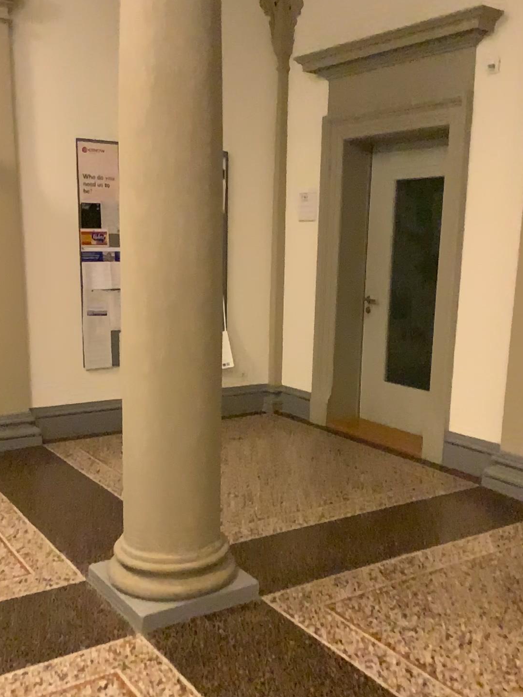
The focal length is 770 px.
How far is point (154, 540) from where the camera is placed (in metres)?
2.96

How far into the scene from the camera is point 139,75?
2686 mm

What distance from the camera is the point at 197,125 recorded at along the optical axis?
281 cm

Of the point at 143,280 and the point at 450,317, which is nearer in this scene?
the point at 143,280

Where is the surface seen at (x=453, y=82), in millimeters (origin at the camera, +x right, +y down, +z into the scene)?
(1193, -1647, 4833)

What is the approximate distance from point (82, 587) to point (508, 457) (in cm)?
265

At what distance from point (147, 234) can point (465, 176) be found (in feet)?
8.63

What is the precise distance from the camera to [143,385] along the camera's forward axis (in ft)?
9.39

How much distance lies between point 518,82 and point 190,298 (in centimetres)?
266

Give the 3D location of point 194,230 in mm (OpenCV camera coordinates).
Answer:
(-248, -434, 2844)

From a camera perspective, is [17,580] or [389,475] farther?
[389,475]

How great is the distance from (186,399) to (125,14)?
1378 millimetres

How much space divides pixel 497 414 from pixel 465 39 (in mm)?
2262

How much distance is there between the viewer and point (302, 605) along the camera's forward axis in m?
3.01

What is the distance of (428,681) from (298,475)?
217 centimetres

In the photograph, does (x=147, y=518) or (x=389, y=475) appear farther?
(x=389, y=475)

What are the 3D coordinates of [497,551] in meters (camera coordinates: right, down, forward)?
(1.11, 0.95, 3.58)

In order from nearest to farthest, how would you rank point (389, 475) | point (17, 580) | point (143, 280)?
point (143, 280) < point (17, 580) < point (389, 475)

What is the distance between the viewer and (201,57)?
2813mm

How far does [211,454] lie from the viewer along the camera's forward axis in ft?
10.2

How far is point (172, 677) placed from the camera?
249cm

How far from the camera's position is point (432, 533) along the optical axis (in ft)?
12.4

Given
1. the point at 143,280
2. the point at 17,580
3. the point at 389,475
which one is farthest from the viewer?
the point at 389,475
